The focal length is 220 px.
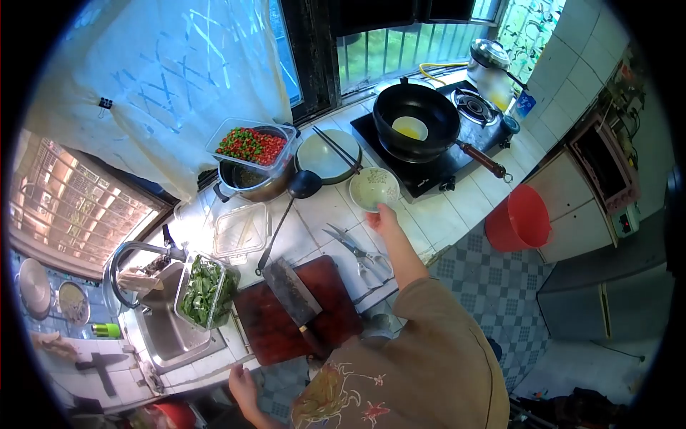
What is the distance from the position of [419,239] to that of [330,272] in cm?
28.4

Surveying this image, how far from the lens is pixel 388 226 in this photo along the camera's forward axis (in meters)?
0.528

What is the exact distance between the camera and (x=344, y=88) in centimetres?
81.2

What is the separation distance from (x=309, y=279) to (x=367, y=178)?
0.348 meters

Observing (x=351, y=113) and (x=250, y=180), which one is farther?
(x=351, y=113)

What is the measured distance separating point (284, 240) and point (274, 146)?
0.288 m

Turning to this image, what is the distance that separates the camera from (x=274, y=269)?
2.018 ft

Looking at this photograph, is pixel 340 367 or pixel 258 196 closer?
pixel 340 367

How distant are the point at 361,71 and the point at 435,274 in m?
1.218

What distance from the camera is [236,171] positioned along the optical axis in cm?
70.5

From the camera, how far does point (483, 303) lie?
3.935ft

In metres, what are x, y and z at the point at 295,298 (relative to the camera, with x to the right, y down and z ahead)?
(-0.143, 0.216, 0.578)

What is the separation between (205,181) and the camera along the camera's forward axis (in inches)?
27.69

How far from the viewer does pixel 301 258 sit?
64.9 cm

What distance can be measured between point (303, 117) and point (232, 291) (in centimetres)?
65.7

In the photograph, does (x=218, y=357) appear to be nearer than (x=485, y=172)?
Yes

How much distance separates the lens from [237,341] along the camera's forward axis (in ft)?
1.825

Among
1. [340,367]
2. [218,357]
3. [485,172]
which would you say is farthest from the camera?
[485,172]

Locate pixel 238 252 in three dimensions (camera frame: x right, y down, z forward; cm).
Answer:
(-31.8, 9.2, 58.9)

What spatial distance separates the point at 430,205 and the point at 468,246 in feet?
2.932

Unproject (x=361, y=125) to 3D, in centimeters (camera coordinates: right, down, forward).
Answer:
(5.2, -34.6, 74.5)

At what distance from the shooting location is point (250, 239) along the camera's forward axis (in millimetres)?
667

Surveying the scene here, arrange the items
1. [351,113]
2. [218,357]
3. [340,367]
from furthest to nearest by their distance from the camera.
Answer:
[351,113], [218,357], [340,367]
